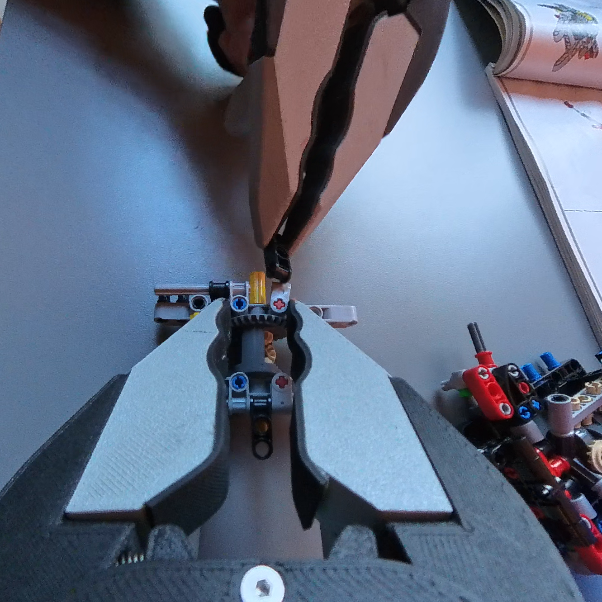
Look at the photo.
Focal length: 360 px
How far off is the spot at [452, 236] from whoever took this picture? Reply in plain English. The depth is 233 mm.
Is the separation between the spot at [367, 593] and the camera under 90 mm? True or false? true
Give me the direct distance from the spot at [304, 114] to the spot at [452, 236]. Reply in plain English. Close to 130 mm.
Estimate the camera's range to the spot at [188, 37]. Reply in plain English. I'd say 249 mm.
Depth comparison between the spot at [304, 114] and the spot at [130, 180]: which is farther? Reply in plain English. The spot at [130, 180] is deeper.
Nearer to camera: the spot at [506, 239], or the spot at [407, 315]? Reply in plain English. The spot at [407, 315] is closest.
